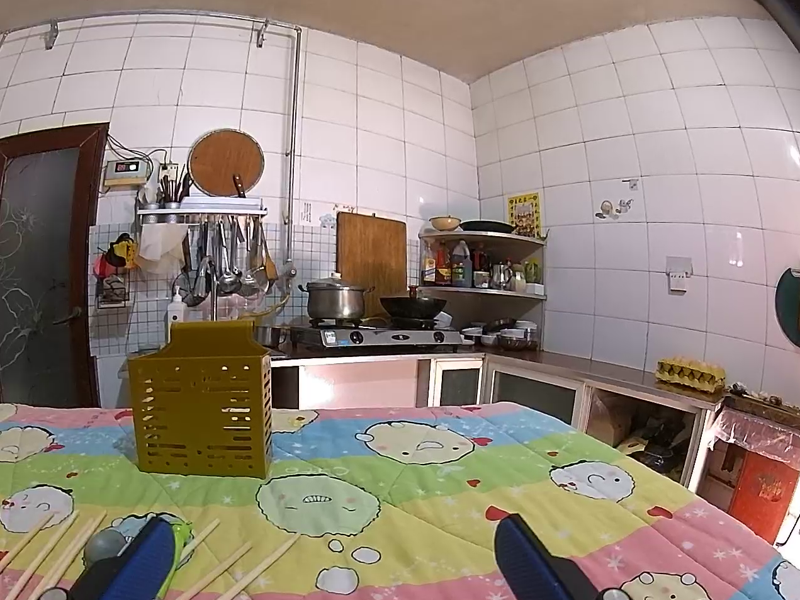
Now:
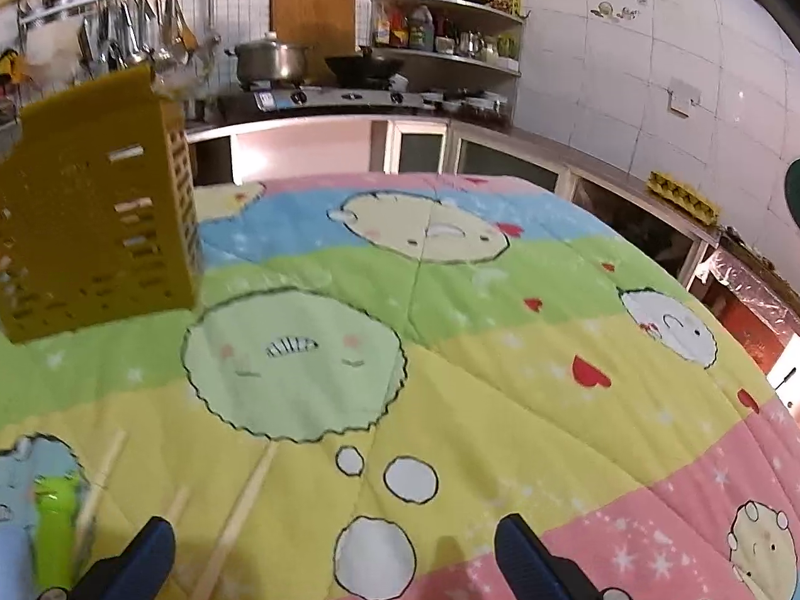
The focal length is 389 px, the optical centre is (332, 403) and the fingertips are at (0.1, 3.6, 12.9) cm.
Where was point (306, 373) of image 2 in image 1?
[322, 510]
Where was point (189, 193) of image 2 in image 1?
[269, 411]
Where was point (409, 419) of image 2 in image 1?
[373, 533]
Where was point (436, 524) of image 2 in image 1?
[374, 571]
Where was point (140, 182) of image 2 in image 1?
[243, 398]
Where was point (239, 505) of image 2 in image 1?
[274, 553]
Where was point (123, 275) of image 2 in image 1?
[225, 449]
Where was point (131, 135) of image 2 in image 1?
[241, 369]
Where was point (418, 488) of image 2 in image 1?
[369, 558]
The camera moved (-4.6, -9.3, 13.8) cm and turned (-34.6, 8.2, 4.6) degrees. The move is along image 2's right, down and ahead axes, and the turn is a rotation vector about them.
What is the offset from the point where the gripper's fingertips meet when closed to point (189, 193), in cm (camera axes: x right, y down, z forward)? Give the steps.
In image 1: (269, 411)
Lens distortion: too large to triangulate
Depth by eye: about 21.8 cm
Right of the camera: about -9.5 cm
Down from the camera: about -13.9 cm
From the fingertips = (right, down, depth) - fingertips = (-9.5, -13.9, 21.8) - (0.1, 3.6, 12.9) = (-9.6, -17.5, 8.9) cm
Between the fingers? no
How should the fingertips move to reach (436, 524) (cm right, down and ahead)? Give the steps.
In image 1: (374, 571)
Lens distortion: small
Without the rotation = (374, 571) rotated by (34.6, -8.2, -4.6) degrees = (319, 324)
Shift in y = 324 - 524 = -200 px
Pixels from centre = 324 - 403 = -79 px
Depth = (focal length * move down - pixels from centre * move ahead) / shift = (389 * (-9.3) - (-79) * 13.8) / (-200) = (-3617.7 - (-1090.2)) / (-200) = -2527.5 / (-200) = 12.6 cm
Right of the camera: about 3.6 cm
Down from the camera: about 4.2 cm
From the fingertips = (right, down, depth) - fingertips = (3.6, 4.2, 12.6) - (0.1, 3.6, 12.9) = (3.5, 0.6, -0.3) cm
Between the fingers? maybe
